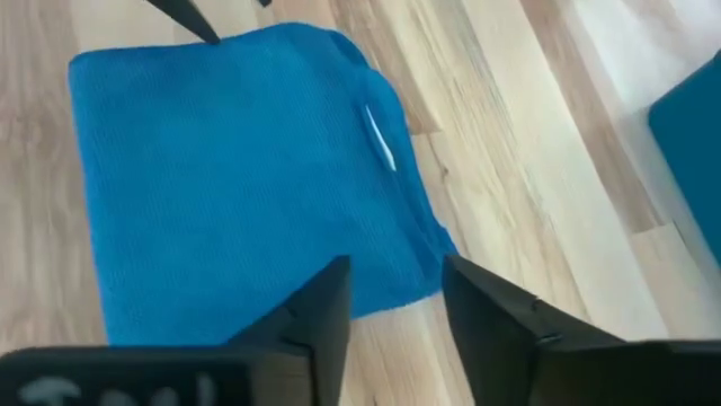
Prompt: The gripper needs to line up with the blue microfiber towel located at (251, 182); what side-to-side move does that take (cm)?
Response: 5.9cm to the left.

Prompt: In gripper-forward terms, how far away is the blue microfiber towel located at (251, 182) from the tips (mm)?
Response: About 63mm.

